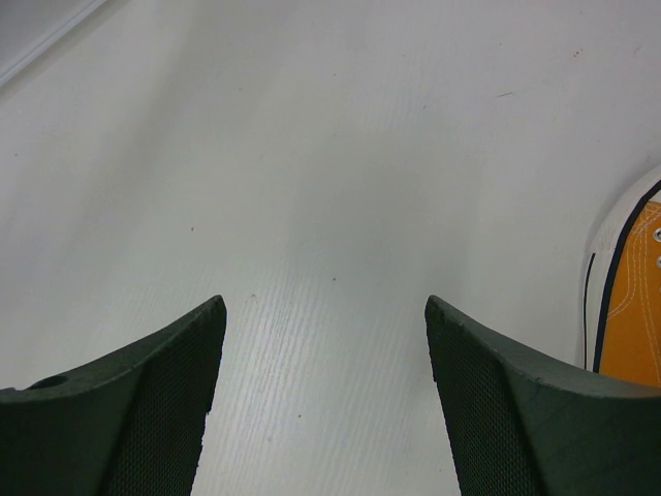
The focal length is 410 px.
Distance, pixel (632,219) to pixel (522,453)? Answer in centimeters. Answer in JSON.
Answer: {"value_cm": 24.3}
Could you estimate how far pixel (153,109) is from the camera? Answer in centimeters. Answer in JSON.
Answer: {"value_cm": 38.7}
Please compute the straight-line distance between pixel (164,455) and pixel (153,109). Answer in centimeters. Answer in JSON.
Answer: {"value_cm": 37.0}
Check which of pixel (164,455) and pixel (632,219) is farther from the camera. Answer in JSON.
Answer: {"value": "pixel (632,219)"}
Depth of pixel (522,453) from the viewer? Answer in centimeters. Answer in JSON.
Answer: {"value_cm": 7.4}
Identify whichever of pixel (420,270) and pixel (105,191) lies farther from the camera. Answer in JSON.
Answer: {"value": "pixel (105,191)"}
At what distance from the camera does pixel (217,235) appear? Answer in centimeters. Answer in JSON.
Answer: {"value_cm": 34.4}
